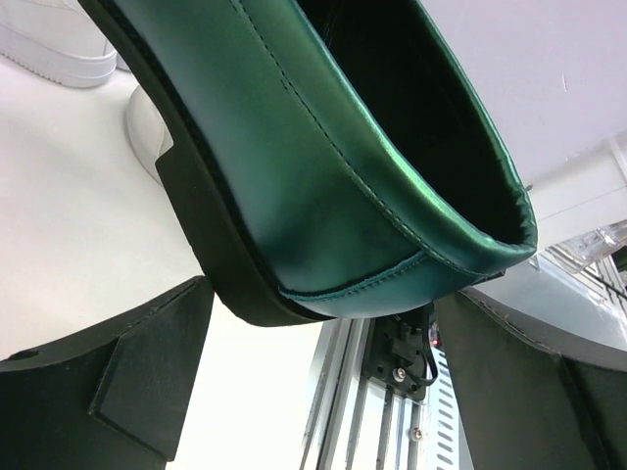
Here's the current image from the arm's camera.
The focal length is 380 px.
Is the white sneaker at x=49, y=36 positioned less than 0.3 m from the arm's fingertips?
no
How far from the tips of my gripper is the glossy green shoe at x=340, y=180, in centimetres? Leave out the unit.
6.3
